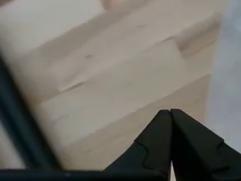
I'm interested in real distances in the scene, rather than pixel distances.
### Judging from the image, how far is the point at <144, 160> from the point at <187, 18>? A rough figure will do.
7 inches.

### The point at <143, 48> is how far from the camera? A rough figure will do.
9 inches.

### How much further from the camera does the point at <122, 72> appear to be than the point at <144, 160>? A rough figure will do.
6 inches.

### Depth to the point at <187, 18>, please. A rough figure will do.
9 inches.

